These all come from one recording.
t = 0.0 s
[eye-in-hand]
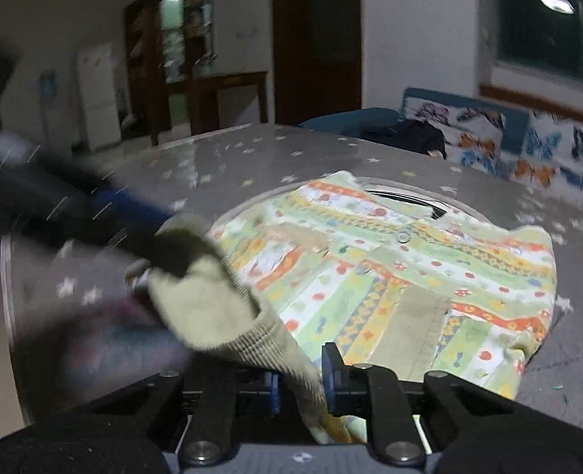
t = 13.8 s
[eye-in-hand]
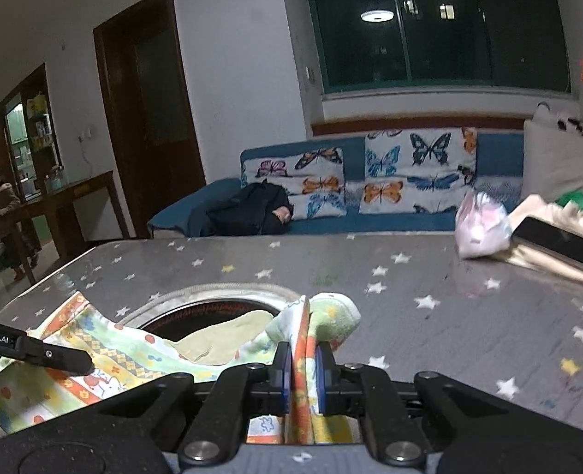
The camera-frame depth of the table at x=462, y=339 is 0.31m.
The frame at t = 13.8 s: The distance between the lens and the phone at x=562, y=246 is 0.38m.
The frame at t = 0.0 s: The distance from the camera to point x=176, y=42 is 4.14m.
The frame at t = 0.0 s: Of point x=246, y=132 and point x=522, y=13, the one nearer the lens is point x=246, y=132.
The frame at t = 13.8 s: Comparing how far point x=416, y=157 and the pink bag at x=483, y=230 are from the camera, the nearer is the pink bag at x=483, y=230.
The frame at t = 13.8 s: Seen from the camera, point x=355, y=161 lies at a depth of 1.91m.
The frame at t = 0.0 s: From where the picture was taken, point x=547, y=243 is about 0.29m away.
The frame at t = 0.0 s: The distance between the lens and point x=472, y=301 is 0.25m.
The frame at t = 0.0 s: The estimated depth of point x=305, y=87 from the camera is 2.84m.
